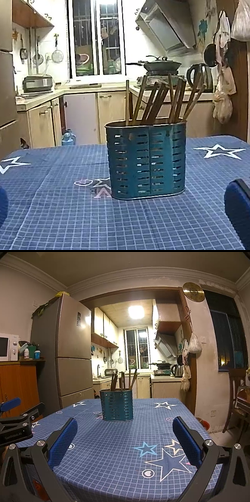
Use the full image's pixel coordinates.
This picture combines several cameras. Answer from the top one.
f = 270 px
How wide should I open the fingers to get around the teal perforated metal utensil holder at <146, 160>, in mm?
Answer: 144 millimetres.
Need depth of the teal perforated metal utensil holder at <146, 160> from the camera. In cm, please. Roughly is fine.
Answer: 47 centimetres.
